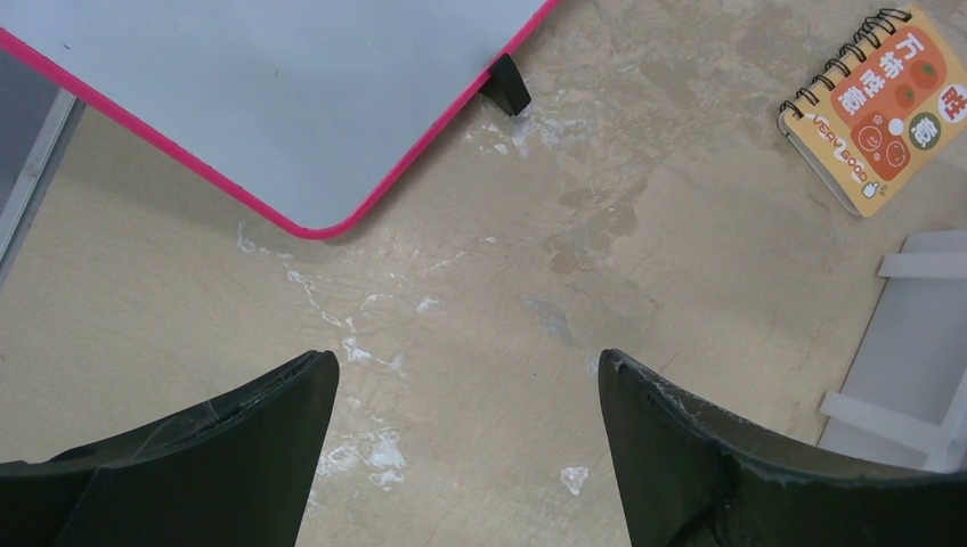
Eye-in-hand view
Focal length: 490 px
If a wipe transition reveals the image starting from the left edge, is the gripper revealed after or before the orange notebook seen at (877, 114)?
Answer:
before
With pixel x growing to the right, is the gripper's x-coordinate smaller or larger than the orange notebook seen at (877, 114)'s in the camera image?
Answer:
smaller
